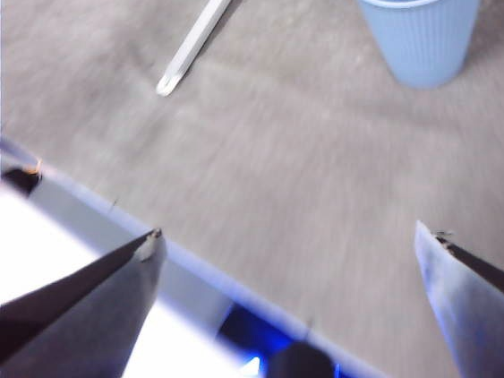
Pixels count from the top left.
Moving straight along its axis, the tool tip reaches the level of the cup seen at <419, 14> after 119 mm.
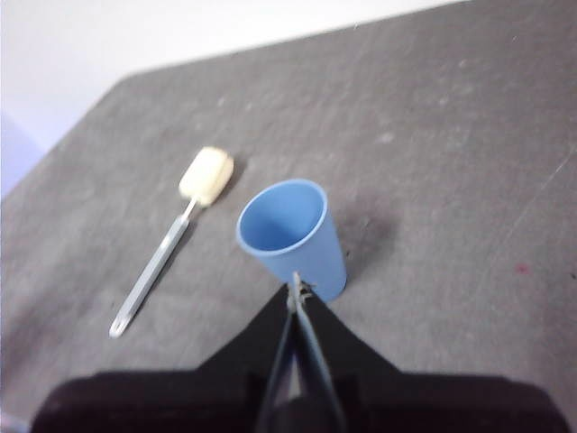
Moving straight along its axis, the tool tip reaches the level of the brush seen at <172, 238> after 362 mm.
